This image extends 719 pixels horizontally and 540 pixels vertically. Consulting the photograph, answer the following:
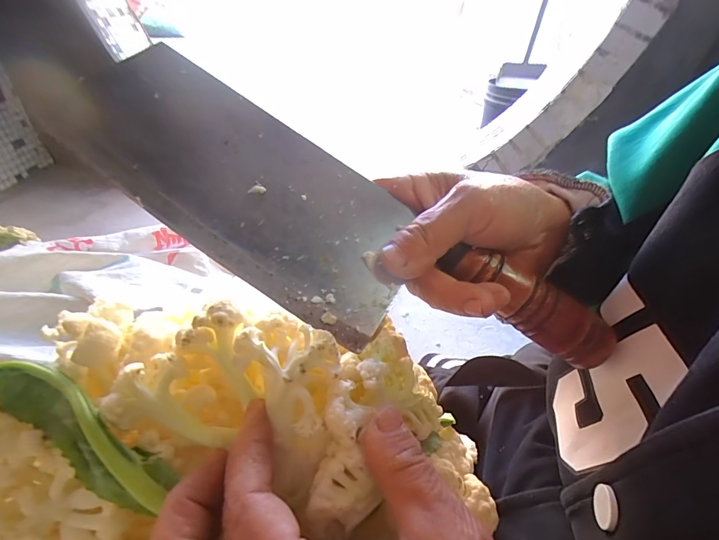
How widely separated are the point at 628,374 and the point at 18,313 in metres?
0.70

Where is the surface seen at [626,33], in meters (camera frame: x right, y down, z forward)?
(0.794, -0.705, 1.097)

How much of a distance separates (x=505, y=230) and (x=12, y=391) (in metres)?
0.21

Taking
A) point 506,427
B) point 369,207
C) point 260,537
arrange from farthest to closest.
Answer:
point 506,427 → point 369,207 → point 260,537

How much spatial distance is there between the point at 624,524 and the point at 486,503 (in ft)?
0.16

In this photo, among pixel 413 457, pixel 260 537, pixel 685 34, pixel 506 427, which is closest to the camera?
pixel 260 537

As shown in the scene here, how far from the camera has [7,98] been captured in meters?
1.44

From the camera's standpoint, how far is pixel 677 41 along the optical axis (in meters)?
1.11

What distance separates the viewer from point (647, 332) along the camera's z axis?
0.17 m

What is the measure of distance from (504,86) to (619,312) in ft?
7.22

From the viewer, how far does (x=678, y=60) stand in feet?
3.74

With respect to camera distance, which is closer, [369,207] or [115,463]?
[115,463]

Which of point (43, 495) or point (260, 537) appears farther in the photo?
point (43, 495)

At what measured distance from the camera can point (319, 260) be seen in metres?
0.17

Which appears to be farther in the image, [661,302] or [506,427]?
[506,427]

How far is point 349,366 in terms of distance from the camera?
15.5 centimetres

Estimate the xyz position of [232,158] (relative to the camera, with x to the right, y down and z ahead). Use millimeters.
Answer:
(-64, -56, 184)

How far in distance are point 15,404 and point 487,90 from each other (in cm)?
217.9

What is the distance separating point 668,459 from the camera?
12.8 centimetres

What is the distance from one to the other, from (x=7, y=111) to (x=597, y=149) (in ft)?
7.37

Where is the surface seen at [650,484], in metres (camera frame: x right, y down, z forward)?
(0.104, 0.077, 0.132)

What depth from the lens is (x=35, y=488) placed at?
0.14 meters

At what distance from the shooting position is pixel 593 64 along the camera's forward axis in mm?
1162
